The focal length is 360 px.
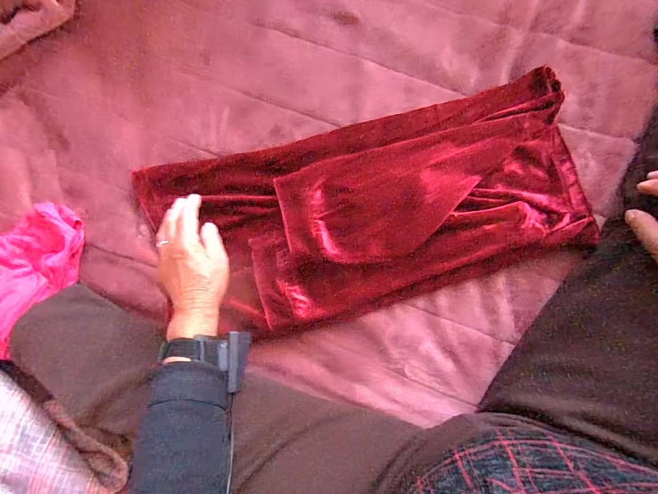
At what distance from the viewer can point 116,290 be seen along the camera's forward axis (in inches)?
21.81

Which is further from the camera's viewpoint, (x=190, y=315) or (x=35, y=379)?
(x=35, y=379)

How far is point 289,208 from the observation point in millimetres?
499

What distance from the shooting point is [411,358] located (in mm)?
516

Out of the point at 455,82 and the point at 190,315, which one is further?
the point at 455,82

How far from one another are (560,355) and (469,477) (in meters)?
0.22

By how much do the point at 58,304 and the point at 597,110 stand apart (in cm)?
79.0

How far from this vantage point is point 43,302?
514 millimetres

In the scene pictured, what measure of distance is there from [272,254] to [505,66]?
1.342ft

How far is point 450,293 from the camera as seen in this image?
49.8 centimetres

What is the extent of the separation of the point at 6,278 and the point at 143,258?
0.18m

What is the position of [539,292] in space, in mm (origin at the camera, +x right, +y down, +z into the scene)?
(284, 61, 489)

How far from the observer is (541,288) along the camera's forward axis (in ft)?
1.59

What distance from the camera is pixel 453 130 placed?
489mm

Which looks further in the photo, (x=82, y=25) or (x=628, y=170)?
(x=82, y=25)

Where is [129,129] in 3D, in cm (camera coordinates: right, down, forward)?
(-29.2, -17.2, 52.9)

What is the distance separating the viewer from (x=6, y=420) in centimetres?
50.0

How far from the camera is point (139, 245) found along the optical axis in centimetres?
54.7

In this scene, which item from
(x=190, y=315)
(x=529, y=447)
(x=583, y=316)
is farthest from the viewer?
(x=583, y=316)

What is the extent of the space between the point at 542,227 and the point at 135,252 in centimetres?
58.0

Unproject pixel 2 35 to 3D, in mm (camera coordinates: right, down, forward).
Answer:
(-458, -297, 507)

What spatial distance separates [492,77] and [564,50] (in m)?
0.10

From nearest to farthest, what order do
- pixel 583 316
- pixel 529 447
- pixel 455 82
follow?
pixel 529 447, pixel 583 316, pixel 455 82
